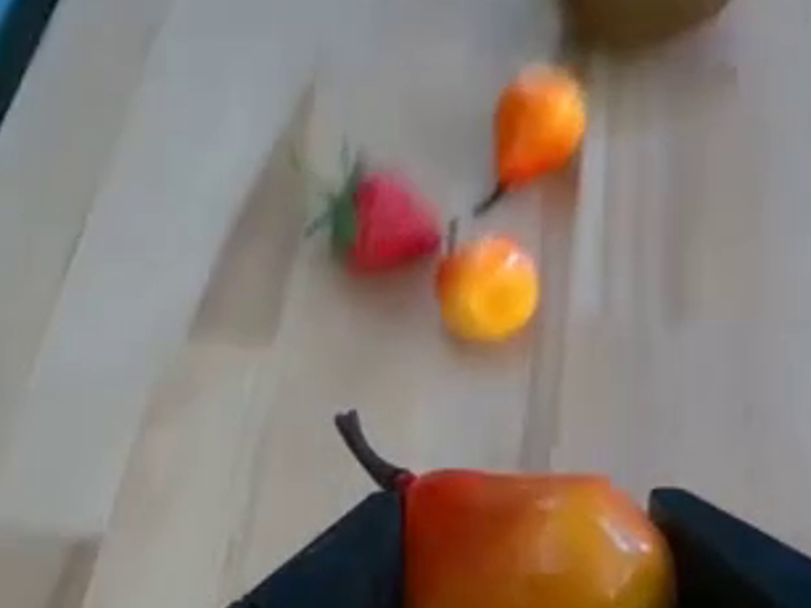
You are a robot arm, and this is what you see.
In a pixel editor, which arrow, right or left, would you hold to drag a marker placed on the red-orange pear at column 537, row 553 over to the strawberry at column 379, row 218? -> left
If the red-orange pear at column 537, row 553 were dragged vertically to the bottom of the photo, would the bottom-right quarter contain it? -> yes
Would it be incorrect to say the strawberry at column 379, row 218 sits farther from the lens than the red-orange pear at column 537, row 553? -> no
